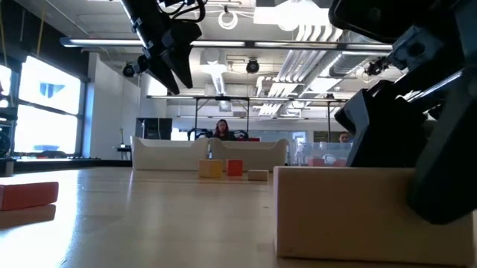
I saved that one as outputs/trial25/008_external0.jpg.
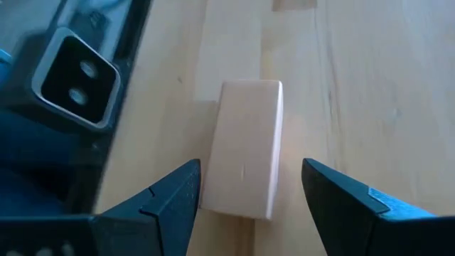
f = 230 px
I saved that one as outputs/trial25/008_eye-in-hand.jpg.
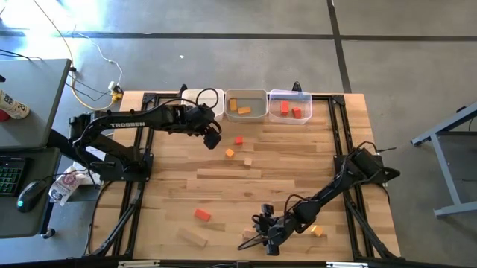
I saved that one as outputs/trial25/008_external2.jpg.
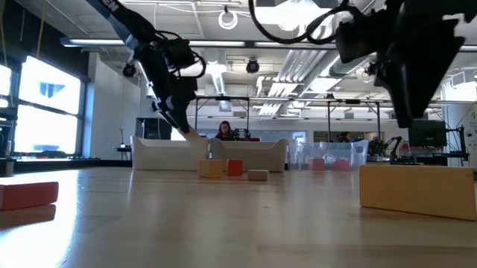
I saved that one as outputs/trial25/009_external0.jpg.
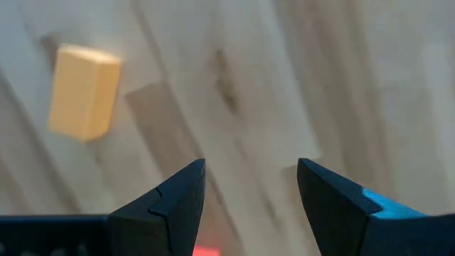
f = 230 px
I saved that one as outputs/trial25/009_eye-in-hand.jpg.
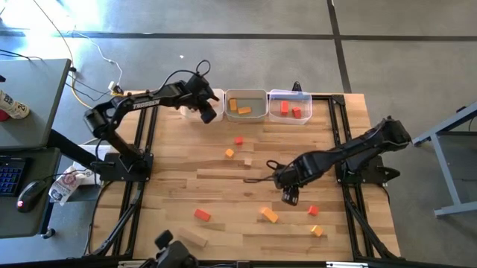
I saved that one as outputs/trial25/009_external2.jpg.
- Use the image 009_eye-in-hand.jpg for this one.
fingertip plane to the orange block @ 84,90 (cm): 5.5
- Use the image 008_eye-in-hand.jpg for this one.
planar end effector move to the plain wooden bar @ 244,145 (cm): left by 0.5, up by 1.4
